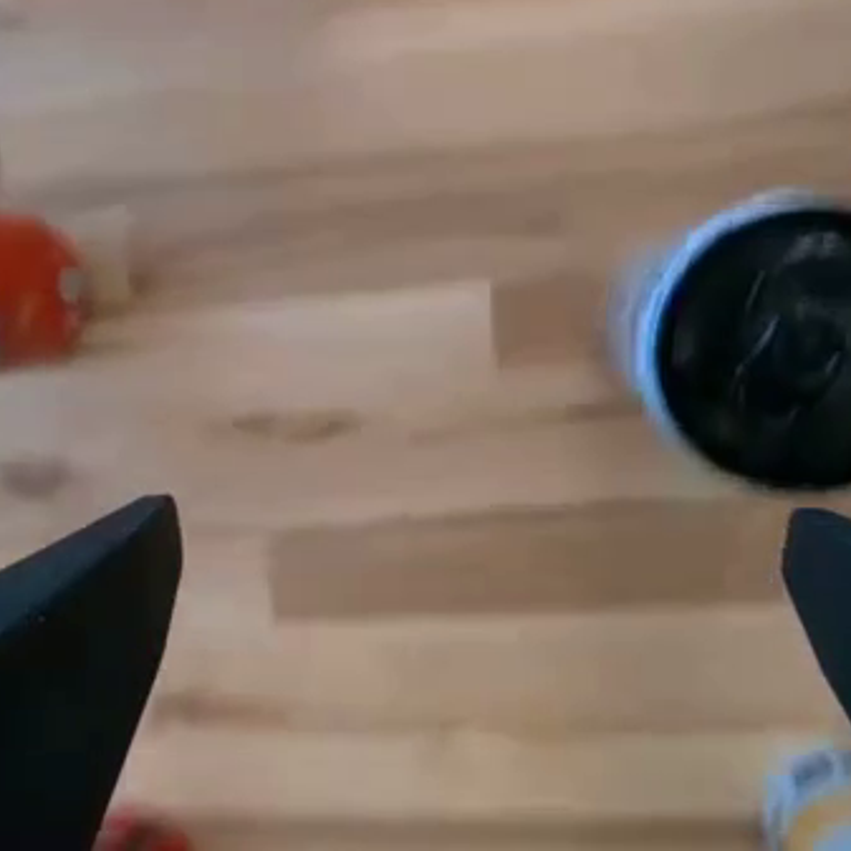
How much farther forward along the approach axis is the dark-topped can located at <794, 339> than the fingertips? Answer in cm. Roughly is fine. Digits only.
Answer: 5
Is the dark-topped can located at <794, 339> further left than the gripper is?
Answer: nope
